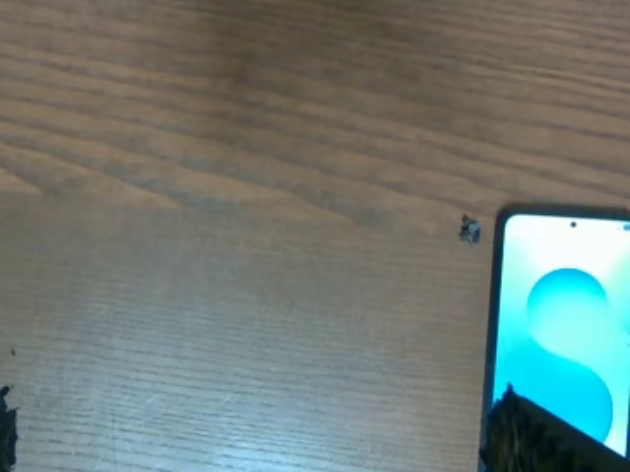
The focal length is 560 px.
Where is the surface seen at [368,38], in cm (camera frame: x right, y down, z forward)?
(2.7, -10.3, 29.3)

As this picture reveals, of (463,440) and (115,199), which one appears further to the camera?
(463,440)

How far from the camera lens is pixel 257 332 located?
0.944 ft

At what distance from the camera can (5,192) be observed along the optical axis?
0.268m

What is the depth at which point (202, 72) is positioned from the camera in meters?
0.281

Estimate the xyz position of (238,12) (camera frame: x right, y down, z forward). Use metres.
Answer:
(-0.040, -0.116, 0.283)

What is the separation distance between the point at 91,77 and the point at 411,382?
0.229m

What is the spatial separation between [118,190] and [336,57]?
132 mm

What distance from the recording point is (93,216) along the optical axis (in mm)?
275

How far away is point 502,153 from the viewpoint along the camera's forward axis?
303 mm

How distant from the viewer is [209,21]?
0.281 m

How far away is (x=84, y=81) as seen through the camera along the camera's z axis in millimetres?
273

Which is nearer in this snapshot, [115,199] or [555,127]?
[115,199]

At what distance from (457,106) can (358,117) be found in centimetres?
5.3

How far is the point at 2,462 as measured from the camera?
0.293 feet

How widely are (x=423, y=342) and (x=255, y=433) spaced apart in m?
0.099

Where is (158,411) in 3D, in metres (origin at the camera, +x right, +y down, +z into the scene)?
(-0.081, 0.091, 0.281)

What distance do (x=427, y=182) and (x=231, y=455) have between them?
0.175 meters

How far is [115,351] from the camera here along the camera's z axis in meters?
0.278

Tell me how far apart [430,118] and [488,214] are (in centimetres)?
5.9

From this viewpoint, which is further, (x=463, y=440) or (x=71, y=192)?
(x=463, y=440)
